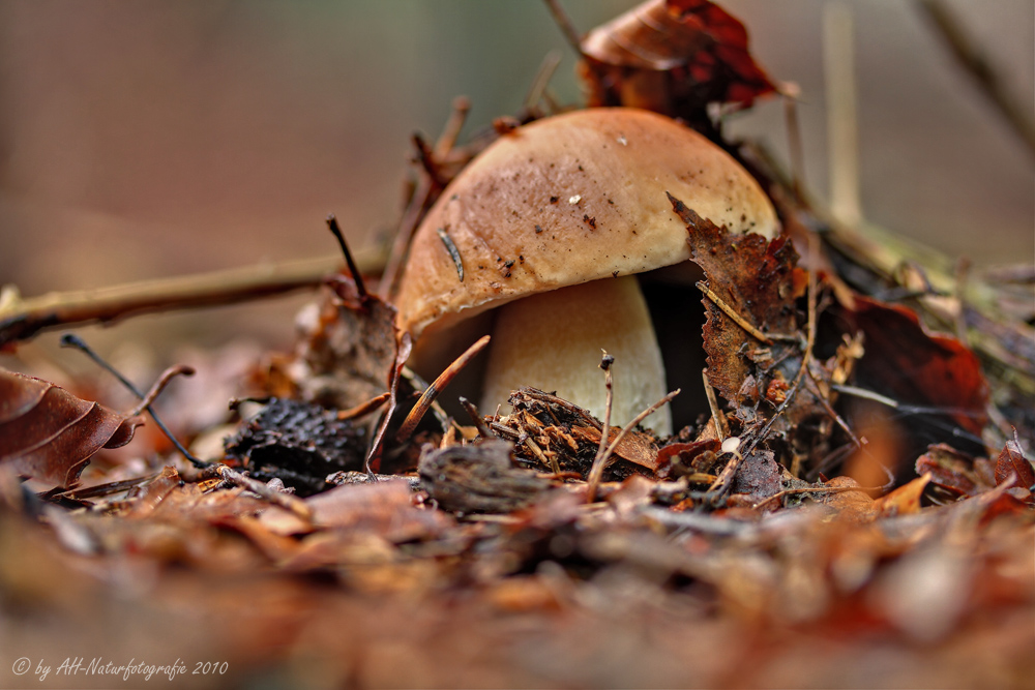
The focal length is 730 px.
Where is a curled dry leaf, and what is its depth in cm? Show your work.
Pixel: (750, 298)
Edges: (723, 228), (763, 389)
Apparent size = √((763 − 723)² + (389 − 228)²) = 166 px
Physical size ≈ 3.6 cm
Depth = focal length × physical size / apparent size = 730 × 3.6 / 166 = 15.8 cm
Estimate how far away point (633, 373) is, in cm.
17.2
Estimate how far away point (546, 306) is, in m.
0.175
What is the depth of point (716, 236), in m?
0.153
